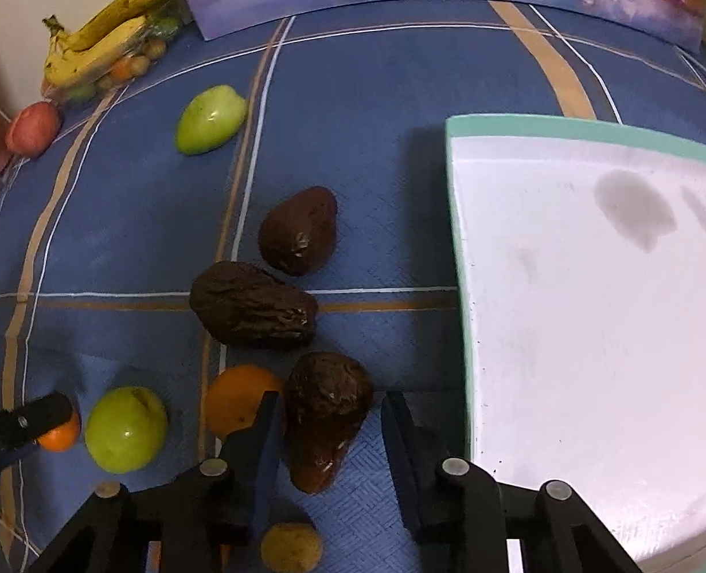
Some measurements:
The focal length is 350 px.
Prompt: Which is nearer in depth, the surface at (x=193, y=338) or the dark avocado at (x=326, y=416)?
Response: The dark avocado at (x=326, y=416)

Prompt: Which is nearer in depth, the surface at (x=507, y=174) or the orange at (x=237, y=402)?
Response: The orange at (x=237, y=402)

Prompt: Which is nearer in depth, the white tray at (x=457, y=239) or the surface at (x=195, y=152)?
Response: The white tray at (x=457, y=239)

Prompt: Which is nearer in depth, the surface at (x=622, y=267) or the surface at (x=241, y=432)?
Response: The surface at (x=241, y=432)

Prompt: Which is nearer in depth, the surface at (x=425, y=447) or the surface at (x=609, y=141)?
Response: The surface at (x=425, y=447)

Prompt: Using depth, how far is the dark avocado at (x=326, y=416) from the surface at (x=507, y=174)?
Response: ~14.3cm

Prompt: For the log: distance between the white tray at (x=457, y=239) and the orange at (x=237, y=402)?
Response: ~10.3cm

